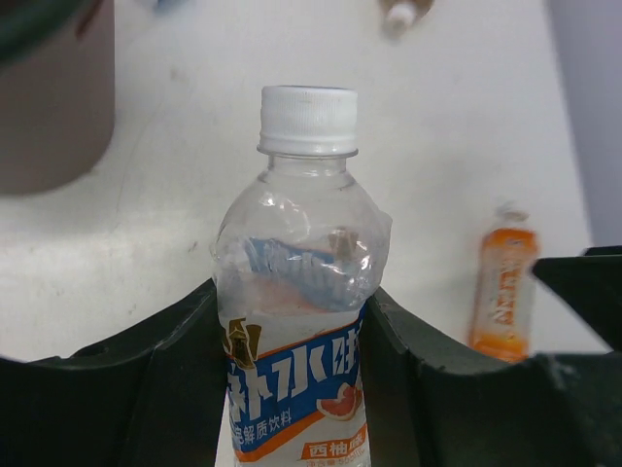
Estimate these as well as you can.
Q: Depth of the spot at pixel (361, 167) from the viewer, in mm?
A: 462 mm.
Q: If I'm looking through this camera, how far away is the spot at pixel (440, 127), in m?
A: 0.520 m.
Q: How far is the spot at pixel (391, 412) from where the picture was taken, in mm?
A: 77 mm.
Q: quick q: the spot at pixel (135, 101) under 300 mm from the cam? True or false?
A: False.
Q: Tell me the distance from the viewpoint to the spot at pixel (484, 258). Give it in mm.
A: 509 mm.
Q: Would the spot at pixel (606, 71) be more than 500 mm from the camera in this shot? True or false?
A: True.
